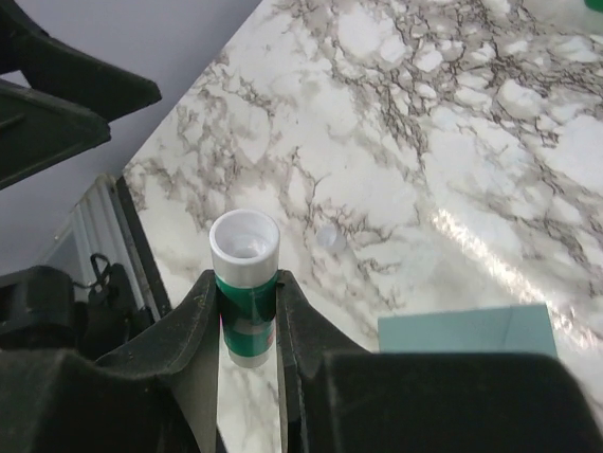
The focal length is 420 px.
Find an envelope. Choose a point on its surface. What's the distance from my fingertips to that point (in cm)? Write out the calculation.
Where the fingertips would meet: pixel (250, 281), depth: about 14.9 cm
Envelope: pixel (519, 329), depth: about 25.9 cm
Ahead = object depth - fingertip depth = 25.9 - 14.9 = 11.0 cm
Right of the fingertips: about 16.5 cm
Down from the fingertips: about 4.5 cm
Distance = sqrt(ahead^2 + right^2 + down^2) = sqrt(11.0^2 + 16.5^2 + 4.5^2) = 20.3 cm
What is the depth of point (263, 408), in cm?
35.1
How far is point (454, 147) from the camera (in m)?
0.327
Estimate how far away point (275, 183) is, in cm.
43.2
